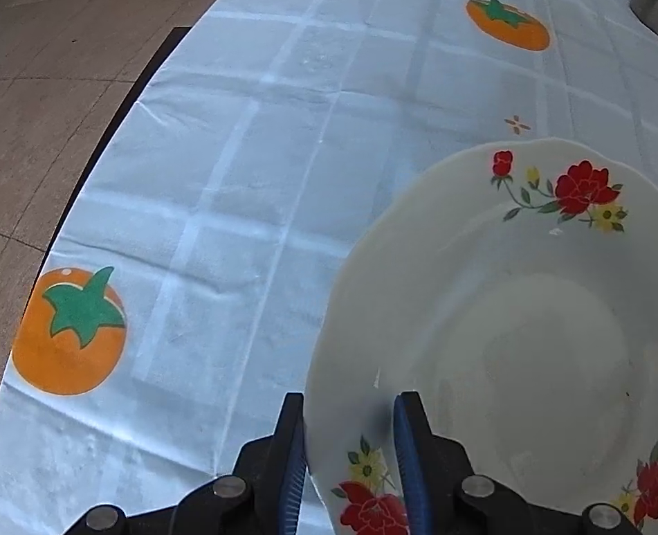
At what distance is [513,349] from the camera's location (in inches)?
5.56

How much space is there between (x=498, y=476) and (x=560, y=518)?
0.238ft

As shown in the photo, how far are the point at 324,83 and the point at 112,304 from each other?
0.690 feet

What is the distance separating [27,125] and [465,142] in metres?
1.891

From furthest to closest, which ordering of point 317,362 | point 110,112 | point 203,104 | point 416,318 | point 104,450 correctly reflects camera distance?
point 110,112
point 203,104
point 104,450
point 416,318
point 317,362

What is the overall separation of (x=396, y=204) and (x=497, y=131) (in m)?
0.205

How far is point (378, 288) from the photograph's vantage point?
0.396ft

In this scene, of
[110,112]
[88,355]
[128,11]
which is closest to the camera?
[88,355]

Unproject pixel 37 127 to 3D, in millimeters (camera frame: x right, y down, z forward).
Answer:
(-1231, -607, 1415)

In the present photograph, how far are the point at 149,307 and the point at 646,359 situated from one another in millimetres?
249

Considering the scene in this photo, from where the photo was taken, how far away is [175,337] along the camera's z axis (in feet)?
0.710

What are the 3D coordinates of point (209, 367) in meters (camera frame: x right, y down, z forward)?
(-0.062, 0.051, 0.210)

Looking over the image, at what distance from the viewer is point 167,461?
189 mm

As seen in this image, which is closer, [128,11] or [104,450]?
[104,450]

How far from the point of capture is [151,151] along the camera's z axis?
269mm

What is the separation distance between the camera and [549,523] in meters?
0.064

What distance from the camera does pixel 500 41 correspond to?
1.083ft

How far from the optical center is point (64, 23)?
1760 mm

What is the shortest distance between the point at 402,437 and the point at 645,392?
0.393 feet

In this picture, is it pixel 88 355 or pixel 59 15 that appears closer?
pixel 88 355

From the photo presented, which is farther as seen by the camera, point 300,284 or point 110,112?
point 110,112

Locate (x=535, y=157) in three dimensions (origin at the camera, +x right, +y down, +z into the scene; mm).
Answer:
(69, -38, 128)

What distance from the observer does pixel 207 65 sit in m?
0.307
